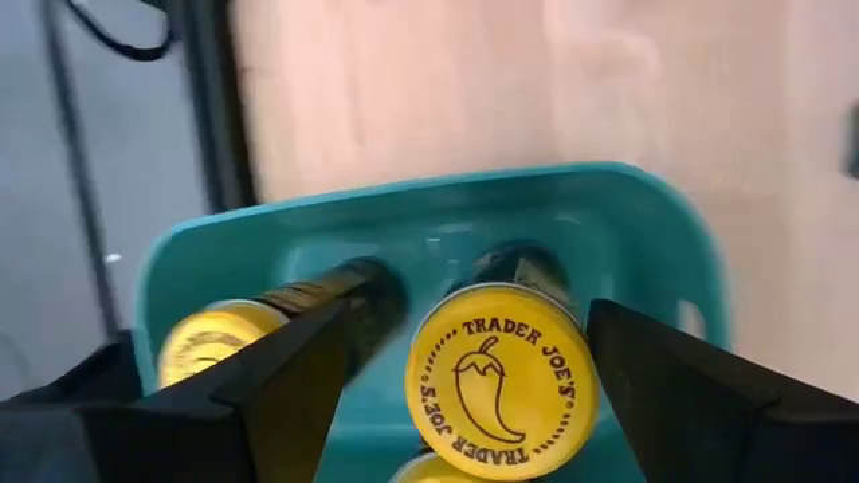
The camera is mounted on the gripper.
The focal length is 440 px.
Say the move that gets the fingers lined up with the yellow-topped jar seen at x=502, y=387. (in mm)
Right: 6 mm, down: 10 mm.
